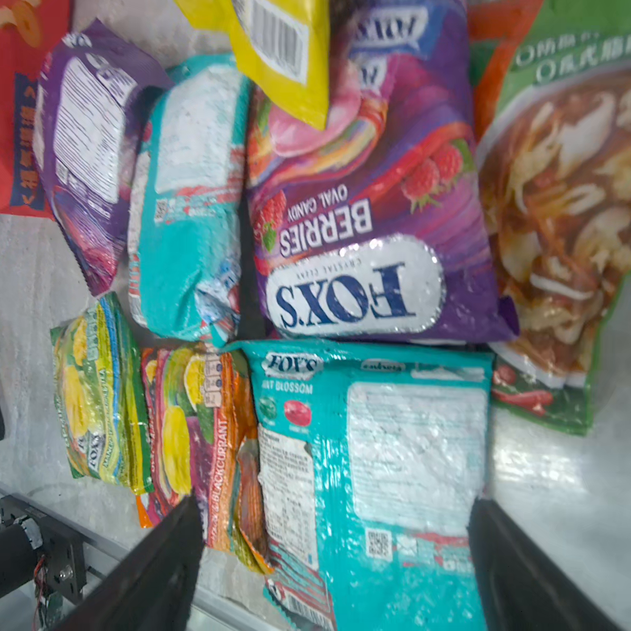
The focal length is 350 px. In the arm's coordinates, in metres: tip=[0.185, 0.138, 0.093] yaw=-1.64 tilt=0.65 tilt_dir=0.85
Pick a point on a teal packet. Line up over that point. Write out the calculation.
Teal packet: pixel (405, 454)
Where the gripper would land: (406, 437)
Offset right in the picture ≈ -0.001 m
Offset up in the picture ≈ -0.007 m
Picture right, in the arm's axes = (cos(yaw), sin(yaw)) = (cos(-1.64), sin(-1.64)) = (-0.069, -0.998)
Picture up, in the arm's axes = (-sin(yaw), cos(yaw)) = (0.998, -0.069)
Move = offset right · picture right + offset up · picture up = -0.001 · (-0.069, -0.998) + (-0.007) · (0.998, -0.069) = (-0.007, 0.001) m
Target = tip + move = (0.185, 0.138) + (-0.007, 0.001) = (0.178, 0.139) m
Length of the move = √((-0.007)² + 0.001²) = 0.007 m
Lined up before moving (within 0.02 m)? 0.007 < 0.02, so yes
